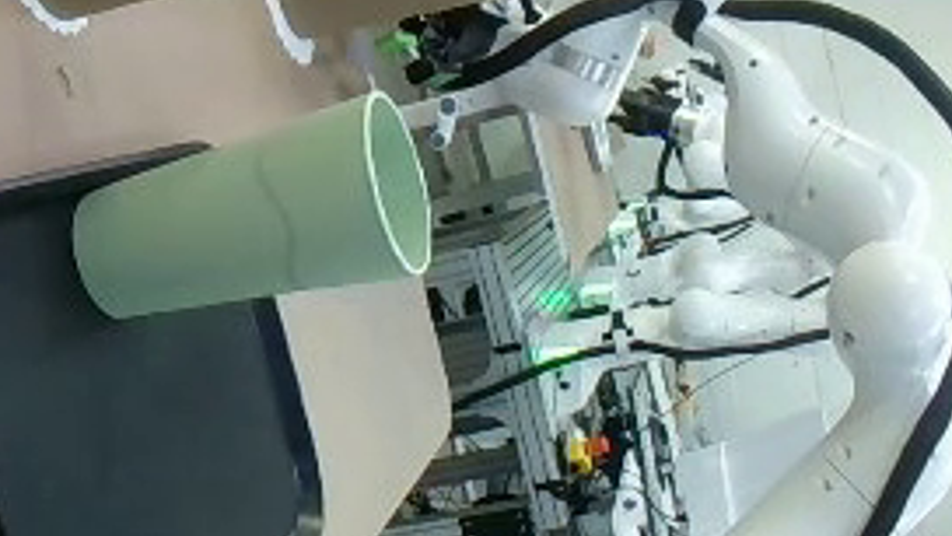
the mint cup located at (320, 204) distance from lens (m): 0.55
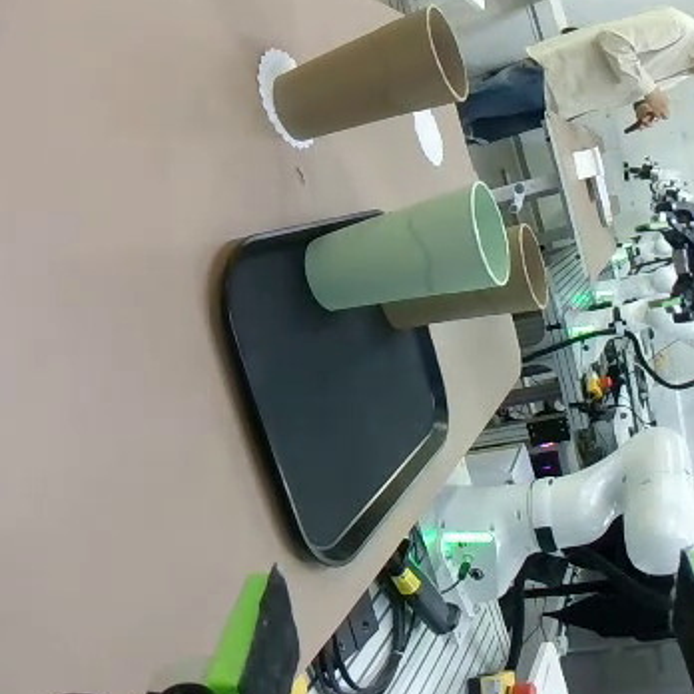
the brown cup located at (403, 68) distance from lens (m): 0.56
